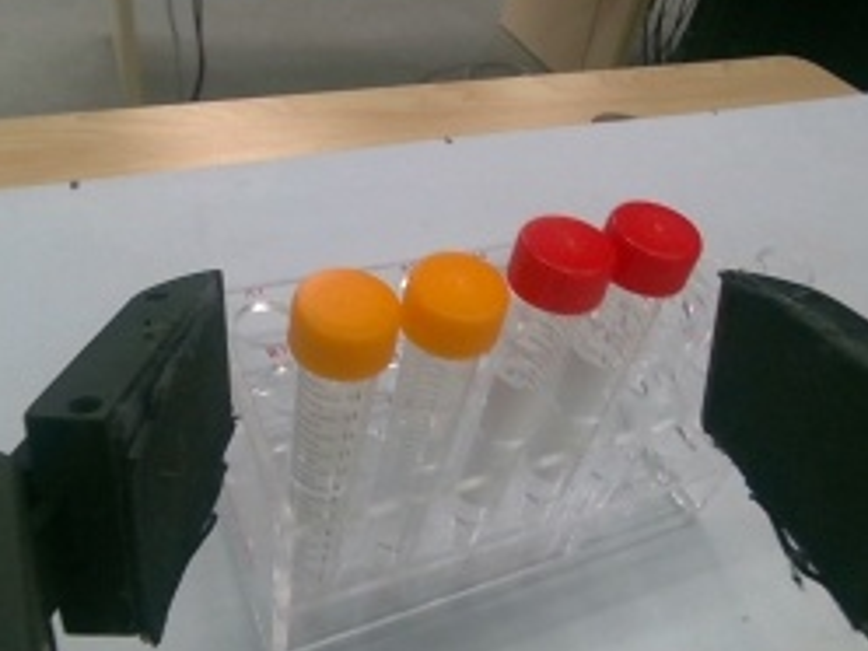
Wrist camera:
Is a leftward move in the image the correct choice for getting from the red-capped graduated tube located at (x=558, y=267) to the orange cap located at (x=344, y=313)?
Yes
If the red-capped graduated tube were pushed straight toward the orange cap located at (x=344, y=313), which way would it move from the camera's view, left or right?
Left
